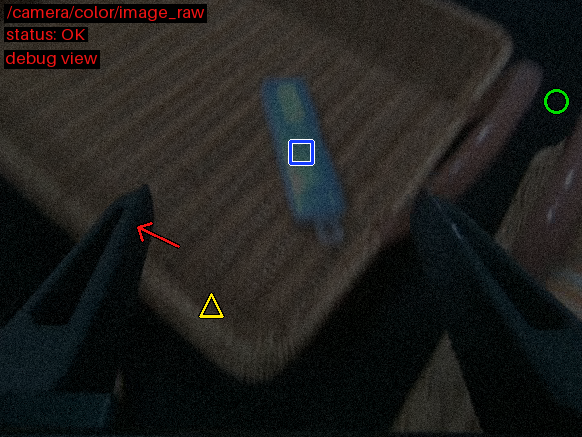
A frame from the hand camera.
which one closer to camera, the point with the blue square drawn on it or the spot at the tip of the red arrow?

the spot at the tip of the red arrow

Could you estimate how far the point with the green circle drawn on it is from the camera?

36.9 centimeters

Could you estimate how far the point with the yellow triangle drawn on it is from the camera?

23.4 centimeters

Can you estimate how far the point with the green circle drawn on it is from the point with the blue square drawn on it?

25.2 centimeters

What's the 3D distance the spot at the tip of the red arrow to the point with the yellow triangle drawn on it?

13.4 centimeters

